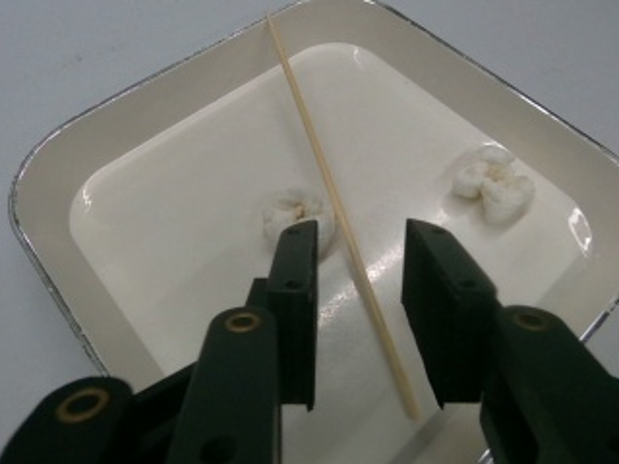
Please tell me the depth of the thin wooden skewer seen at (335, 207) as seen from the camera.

140 mm

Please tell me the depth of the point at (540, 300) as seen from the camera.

124 mm

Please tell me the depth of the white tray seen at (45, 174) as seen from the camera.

133 mm

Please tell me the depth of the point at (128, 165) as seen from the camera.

150 mm

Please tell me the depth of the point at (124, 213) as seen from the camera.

141 mm

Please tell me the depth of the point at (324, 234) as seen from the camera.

129 mm

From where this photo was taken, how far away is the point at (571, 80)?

171 mm

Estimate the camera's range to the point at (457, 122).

156 mm

